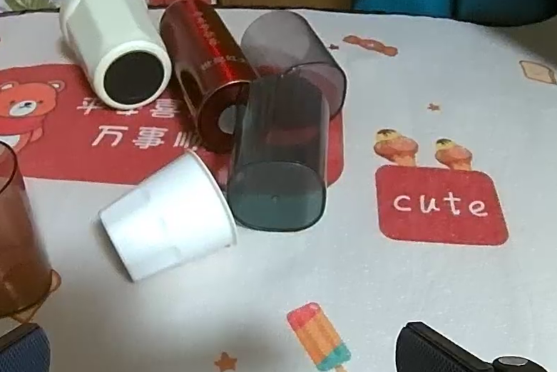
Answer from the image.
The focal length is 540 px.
Q: Teleop here, how wide is the white cup at x=170, y=219 so I can set the jaws? No need to be exact. Use a full sentence.
A: Width-wise, the white cup at x=170, y=219 comes in at 67 mm.
Q: Estimate depth: the white cup at x=170, y=219. No need to be exact. Use a full sentence.
A: The photo places the white cup at x=170, y=219 at a depth of 295 mm.
